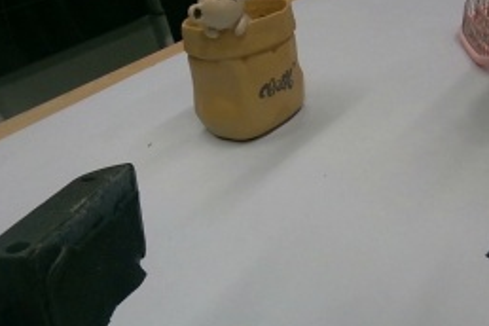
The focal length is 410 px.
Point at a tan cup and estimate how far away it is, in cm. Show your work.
Location: (243, 67)
Endpoints: (192, 78), (296, 60)
Size in pixels = sqrt((296 - 192)^2 + (78 - 60)^2) = 106 px
Real size ≈ 7.4 cm
Distance = focal length * real size / size in pixels = 410 * 7.4 / 106 = 28.6 cm
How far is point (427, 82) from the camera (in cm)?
32.7
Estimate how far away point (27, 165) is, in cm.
32.0
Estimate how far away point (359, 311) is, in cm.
17.6
